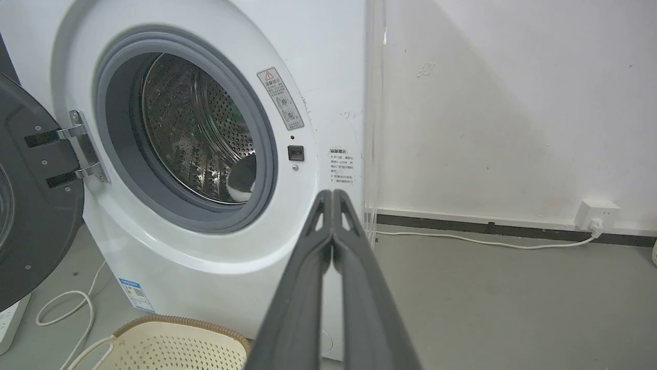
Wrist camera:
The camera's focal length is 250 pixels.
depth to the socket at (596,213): 74.8 cm
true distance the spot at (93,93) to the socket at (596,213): 128.3 cm
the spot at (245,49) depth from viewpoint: 30.6 cm
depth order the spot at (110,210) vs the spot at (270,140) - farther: The spot at (110,210)
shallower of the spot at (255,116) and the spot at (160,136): The spot at (255,116)
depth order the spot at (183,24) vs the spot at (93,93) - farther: The spot at (93,93)
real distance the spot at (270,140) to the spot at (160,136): 32.7 cm
